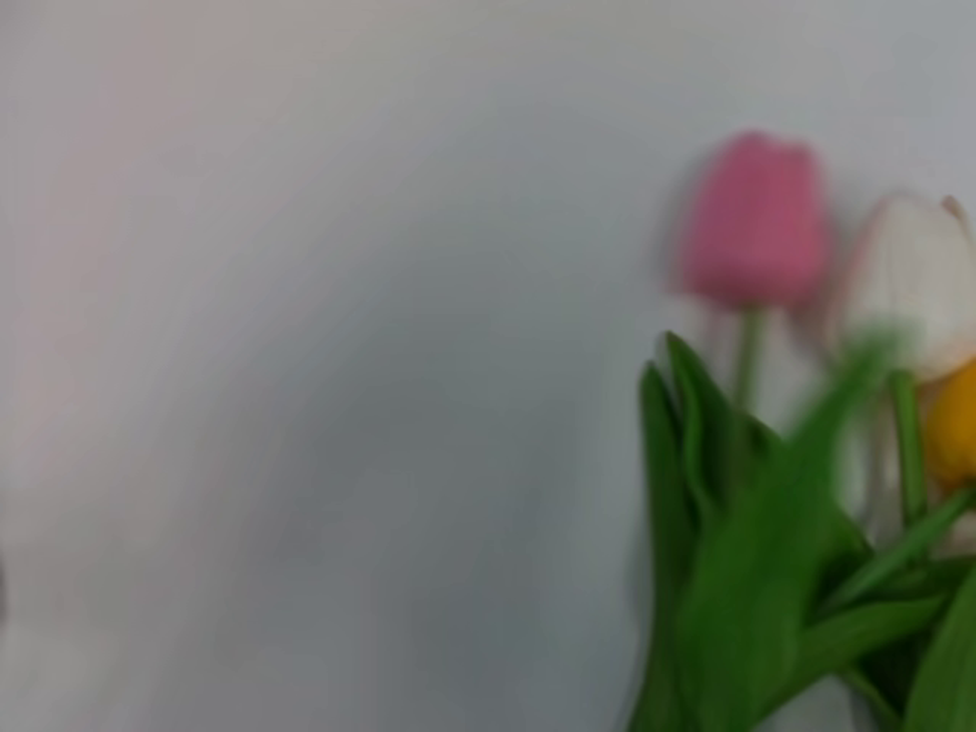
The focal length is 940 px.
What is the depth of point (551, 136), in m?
0.281
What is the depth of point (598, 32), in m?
0.289
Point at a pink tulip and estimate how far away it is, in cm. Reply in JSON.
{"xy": [760, 224], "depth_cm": 25.3}
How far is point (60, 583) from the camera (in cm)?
25.0
